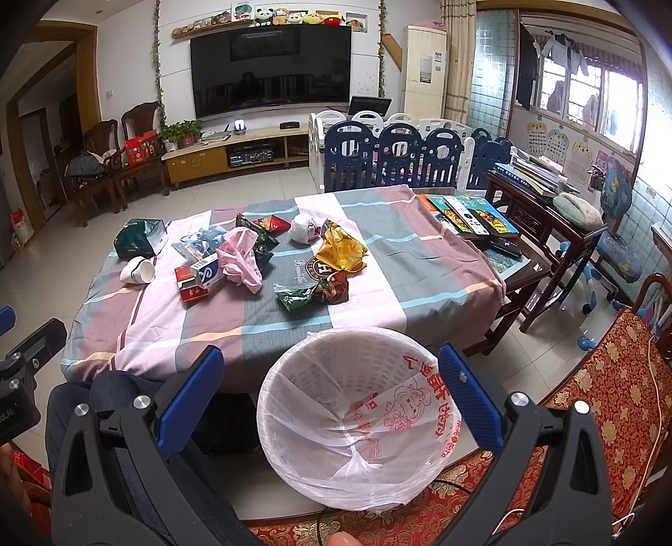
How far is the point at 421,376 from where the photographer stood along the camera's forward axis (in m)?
0.377

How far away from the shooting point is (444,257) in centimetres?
56.5

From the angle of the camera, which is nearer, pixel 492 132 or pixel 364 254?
pixel 364 254

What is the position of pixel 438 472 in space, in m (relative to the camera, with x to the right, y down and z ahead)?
(0.134, 0.254, 0.235)

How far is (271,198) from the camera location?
1.936m

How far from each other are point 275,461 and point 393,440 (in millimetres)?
252

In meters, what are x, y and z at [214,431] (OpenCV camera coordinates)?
(-0.244, 0.328, 0.419)

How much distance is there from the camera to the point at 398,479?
0.931ft

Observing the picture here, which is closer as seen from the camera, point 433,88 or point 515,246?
point 515,246

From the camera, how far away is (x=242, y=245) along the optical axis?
48.2 centimetres

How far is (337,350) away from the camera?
41.9 centimetres

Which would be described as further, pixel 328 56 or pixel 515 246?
pixel 328 56

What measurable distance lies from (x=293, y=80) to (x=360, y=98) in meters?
0.751

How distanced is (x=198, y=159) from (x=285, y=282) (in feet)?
7.339

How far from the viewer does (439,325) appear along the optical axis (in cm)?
47.5

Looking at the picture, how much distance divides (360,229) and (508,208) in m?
0.760

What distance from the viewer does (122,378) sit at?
0.942 feet

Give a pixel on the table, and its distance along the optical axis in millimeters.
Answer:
(378, 269), 548 millimeters
